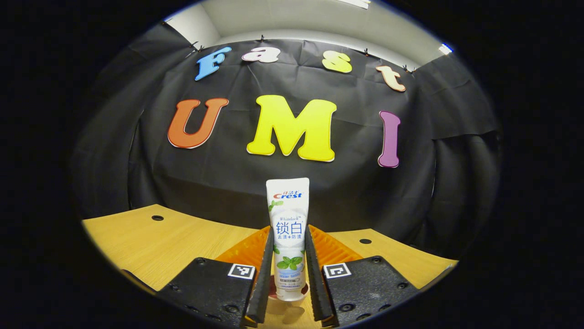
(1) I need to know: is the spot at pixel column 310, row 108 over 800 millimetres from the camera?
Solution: no
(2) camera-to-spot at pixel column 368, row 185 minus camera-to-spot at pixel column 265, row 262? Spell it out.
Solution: five hundred two millimetres
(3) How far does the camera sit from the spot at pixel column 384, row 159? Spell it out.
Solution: five hundred seventy-one millimetres
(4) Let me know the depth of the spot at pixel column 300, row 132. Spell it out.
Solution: five hundred fifty-six millimetres
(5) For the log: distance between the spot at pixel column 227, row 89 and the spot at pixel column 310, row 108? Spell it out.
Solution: three hundred ninety-nine millimetres
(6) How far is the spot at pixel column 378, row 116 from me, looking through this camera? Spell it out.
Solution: five hundred eighty-three millimetres
